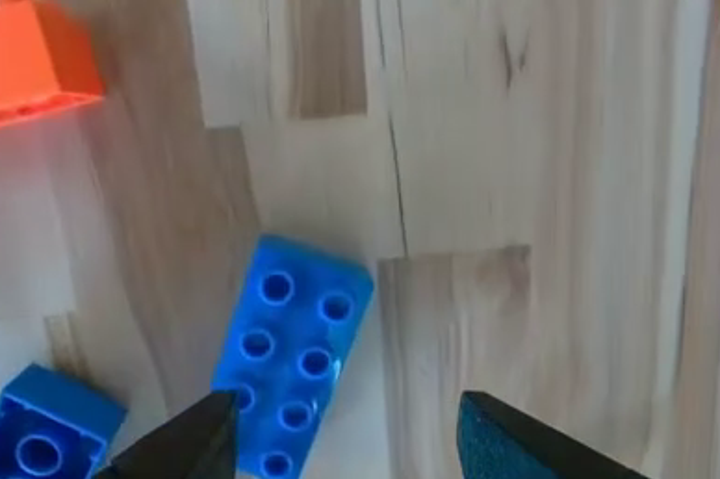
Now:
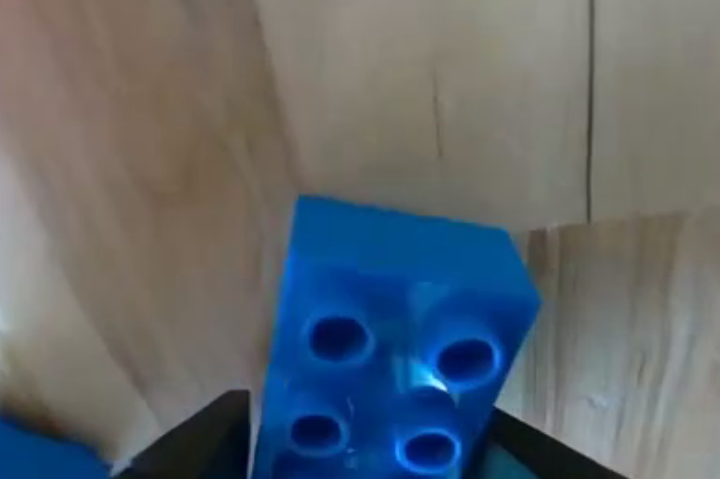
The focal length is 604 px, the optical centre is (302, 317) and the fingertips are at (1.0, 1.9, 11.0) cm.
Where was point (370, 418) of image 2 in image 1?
[286, 340]
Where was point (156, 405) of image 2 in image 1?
[161, 367]
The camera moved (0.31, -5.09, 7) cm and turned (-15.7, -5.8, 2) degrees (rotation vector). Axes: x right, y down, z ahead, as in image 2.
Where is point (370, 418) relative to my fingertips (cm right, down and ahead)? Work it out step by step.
Match in image 1: (286, 340)
Lens distortion: small
Without the rotation = (286, 340) rotated by (15.7, 5.8, -2) degrees = (346, 171)
Shift in y = 171 - 418 = -247 px
Pixels from centre = 171 - 317 = -146 px
Depth = (focal length * move down - pixels from centre * move ahead) / shift = (604 * (-5.09) - (-146) * 7) / (-247) = (-3074.36 - (-1022)) / (-247) = -2052.36 / (-247) = 8.3 cm
Right of the camera = (x - centre x) * depth / focal length = (370 - 302) * 8.3 / 604 = 0.9 cm
Down from the camera = (y - centre y) * depth / focal length = (418 - 317) * 8.3 / 604 = 1.4 cm
Offset = (right, down, depth) - fingertips = (0.9, 1.4, 8.3) - (1.0, 1.9, 11.0) = (-0.1, -0.5, -2.7) cm
Would closing now pinch that exact spot? maybe
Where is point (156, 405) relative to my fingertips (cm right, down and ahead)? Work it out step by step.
Match in image 1: (161, 367)
Lens distortion: small
Without the rotation = (161, 367) rotated by (15.7, 5.8, -2) degrees = (222, 204)
Shift in y = 204 - 405 = -201 px
Pixels from centre = 204 - 317 = -113 px
Depth = (focal length * move down - pixels from centre * move ahead) / shift = (604 * (-5.09) - (-113) * 7) / (-201) = (-3074.36 - (-791)) / (-201) = -2283.36 / (-201) = 11.4 cm
Right of the camera = (x - centre x) * depth / focal length = (156 - 302) * 11.4 / 604 = -2.8 cm
Down from the camera = (y - centre y) * depth / focal length = (405 - 317) * 11.4 / 604 = 1.7 cm
Offset = (right, down, depth) - fingertips = (-2.8, 1.7, 11.4) - (1.0, 1.9, 11.0) = (-3.8, -0.2, 0.4) cm
Would closing now pinch that exact spot? maybe
